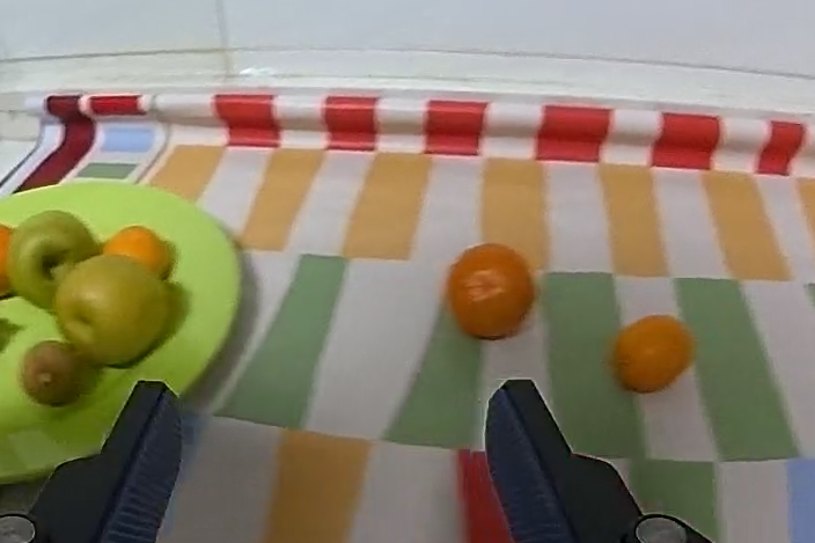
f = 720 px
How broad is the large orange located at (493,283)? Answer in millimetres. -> 39 millimetres
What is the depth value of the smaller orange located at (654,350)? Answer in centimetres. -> 26.8 centimetres
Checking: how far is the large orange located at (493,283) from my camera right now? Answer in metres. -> 0.301 metres
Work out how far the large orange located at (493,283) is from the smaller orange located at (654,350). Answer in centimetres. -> 7.6 centimetres
